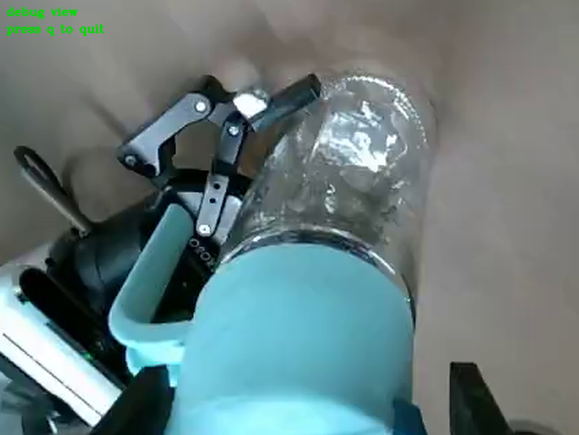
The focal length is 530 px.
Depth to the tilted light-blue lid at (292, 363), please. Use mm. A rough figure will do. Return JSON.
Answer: {"value_mm": 118}
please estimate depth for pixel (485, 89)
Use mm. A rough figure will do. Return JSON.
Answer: {"value_mm": 265}
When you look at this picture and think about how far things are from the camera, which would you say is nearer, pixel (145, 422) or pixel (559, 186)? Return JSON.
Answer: {"value": "pixel (145, 422)"}
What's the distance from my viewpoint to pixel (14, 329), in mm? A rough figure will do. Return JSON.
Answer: {"value_mm": 224}
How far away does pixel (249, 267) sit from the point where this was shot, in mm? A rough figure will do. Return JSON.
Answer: {"value_mm": 141}
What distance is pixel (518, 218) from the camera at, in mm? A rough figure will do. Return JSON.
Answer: {"value_mm": 293}
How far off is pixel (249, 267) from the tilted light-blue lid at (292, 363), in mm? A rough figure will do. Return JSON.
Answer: {"value_mm": 31}
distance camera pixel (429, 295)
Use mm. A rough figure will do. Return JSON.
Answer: {"value_mm": 331}
